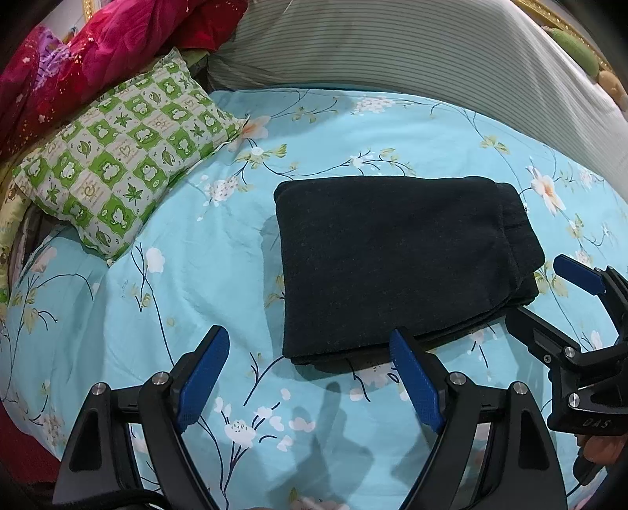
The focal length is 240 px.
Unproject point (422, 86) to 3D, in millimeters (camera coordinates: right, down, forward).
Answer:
(243, -382, 380)

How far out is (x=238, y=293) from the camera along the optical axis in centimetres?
23.1

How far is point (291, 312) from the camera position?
0.17m

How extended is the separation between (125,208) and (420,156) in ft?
1.44

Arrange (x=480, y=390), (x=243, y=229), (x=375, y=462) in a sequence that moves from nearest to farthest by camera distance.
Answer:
1. (x=480, y=390)
2. (x=375, y=462)
3. (x=243, y=229)

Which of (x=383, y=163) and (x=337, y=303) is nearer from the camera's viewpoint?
(x=337, y=303)

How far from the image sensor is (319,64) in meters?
0.40

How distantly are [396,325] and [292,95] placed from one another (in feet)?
1.63

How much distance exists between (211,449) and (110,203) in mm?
303

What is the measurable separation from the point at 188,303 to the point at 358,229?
0.575 feet

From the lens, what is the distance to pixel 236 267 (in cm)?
24.7

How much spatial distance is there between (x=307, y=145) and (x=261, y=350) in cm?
30.9

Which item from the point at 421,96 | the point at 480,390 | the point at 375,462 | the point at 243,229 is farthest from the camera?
the point at 421,96

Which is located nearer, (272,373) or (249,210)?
(272,373)

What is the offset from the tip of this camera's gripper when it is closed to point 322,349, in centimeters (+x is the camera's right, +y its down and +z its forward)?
(0.8, 2.3, 2.2)

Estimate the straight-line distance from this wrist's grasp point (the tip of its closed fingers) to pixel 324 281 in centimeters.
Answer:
5.0

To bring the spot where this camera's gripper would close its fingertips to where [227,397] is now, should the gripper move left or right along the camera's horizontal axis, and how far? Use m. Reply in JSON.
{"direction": "left", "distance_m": 0.071}

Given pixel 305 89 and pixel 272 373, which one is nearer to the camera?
pixel 272 373

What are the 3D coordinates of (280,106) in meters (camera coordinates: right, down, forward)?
(-0.063, -0.317, 0.420)

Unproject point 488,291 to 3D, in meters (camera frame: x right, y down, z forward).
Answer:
(0.153, 0.026, 0.166)

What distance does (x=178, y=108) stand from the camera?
0.981 feet

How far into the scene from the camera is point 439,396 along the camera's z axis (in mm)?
64

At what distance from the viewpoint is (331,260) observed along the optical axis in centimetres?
18.2

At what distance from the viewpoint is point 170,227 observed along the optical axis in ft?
0.87

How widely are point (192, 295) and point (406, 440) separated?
9.45 inches

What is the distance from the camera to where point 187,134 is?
311 millimetres

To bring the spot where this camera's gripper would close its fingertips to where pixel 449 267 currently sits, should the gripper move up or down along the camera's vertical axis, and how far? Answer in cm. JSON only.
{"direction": "up", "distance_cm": 3.0}
